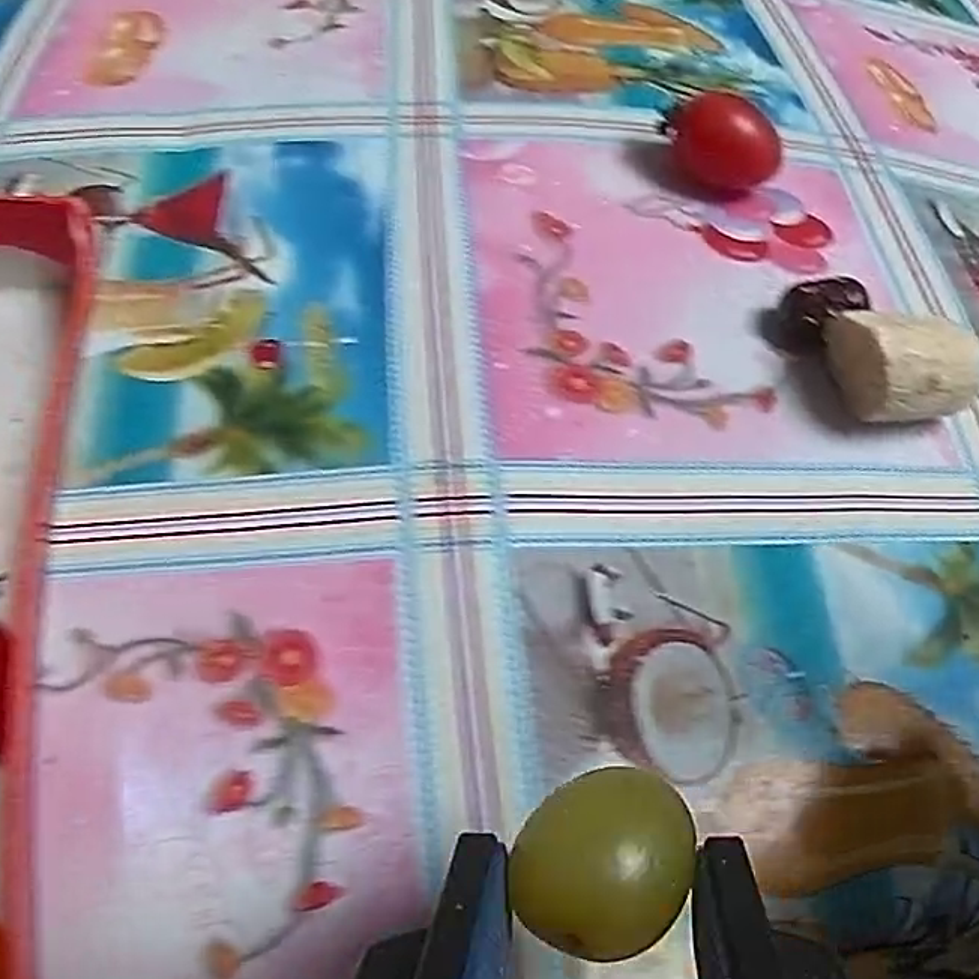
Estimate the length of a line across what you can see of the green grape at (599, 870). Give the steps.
True span ≈ 2.7 cm
Endpoints: (561, 948), (648, 773)
Apparent span = √((648 − 561)² + (948 − 773)²) = 195 px
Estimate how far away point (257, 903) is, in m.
0.155
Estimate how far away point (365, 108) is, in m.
0.251
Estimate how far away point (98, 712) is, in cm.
16.2
